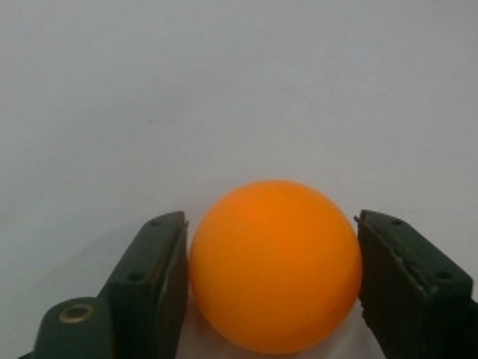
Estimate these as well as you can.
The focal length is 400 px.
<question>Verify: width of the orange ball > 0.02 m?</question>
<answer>Yep</answer>
